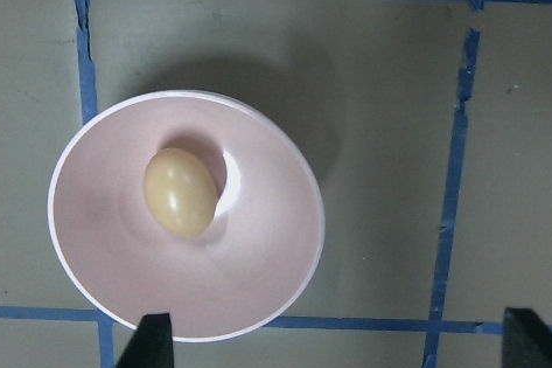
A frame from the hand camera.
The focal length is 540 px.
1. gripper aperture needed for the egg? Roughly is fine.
51mm
